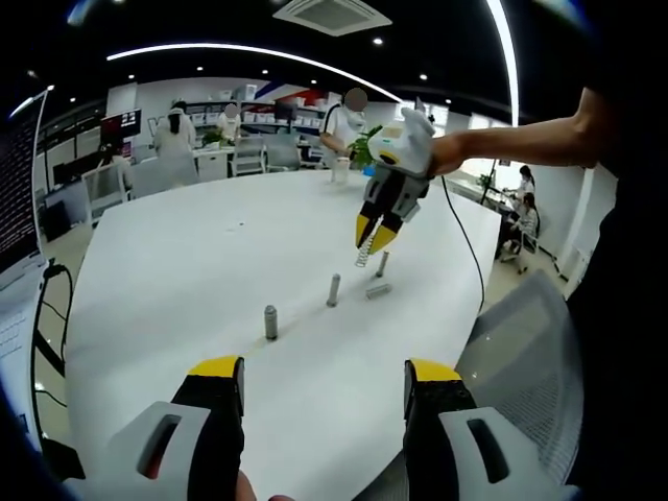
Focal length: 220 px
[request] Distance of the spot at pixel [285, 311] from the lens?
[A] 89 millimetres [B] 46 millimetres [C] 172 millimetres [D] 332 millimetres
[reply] [D] 332 millimetres
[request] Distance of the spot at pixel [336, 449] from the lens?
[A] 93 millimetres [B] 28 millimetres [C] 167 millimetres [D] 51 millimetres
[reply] [C] 167 millimetres
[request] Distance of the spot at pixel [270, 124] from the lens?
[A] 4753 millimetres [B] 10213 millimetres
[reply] [A] 4753 millimetres
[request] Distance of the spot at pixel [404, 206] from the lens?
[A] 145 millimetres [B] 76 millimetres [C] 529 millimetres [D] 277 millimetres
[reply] [D] 277 millimetres
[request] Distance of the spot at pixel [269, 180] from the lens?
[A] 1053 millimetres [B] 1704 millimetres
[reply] [A] 1053 millimetres
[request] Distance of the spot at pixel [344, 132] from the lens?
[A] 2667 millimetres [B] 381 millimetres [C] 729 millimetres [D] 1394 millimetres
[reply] [D] 1394 millimetres
